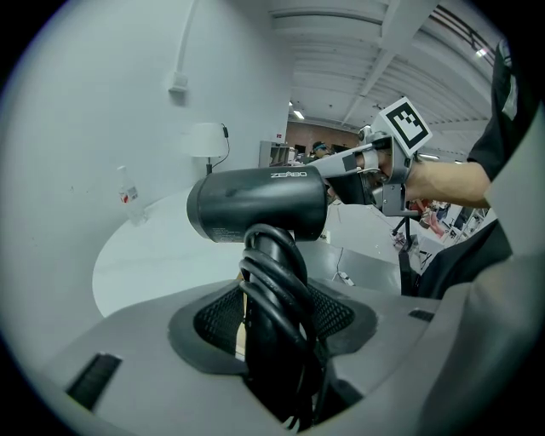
Looking at this photo, would you say the point located at x=255, y=204 is nearer to the camera than pixel x=355, y=271? Answer yes or no.

Yes.

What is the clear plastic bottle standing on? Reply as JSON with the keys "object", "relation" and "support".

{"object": "clear plastic bottle", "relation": "on", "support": "white table"}

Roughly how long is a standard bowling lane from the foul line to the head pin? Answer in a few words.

About 18 metres (60 feet).

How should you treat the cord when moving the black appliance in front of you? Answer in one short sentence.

Keep the cord wrapped around the handle and avoid pulling on it or letting it snag.

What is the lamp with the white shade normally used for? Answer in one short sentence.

It is used to light up the area around it.

